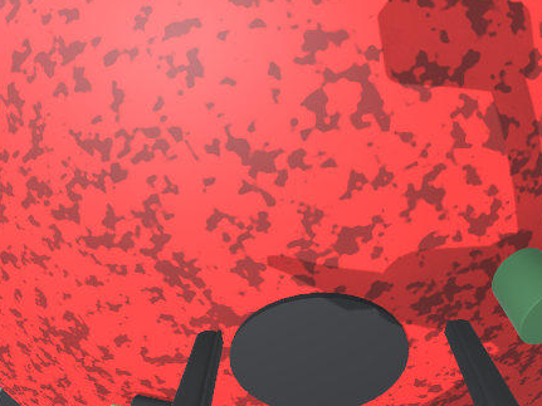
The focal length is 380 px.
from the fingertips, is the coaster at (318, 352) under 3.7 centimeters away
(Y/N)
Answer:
N
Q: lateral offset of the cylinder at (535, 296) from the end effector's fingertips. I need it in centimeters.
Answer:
9.4 centimeters to the right
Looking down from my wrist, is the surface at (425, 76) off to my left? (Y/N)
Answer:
N
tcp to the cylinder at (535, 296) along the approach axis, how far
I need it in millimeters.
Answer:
about 24 millimeters
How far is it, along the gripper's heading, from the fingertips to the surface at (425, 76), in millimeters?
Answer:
about 55 millimeters
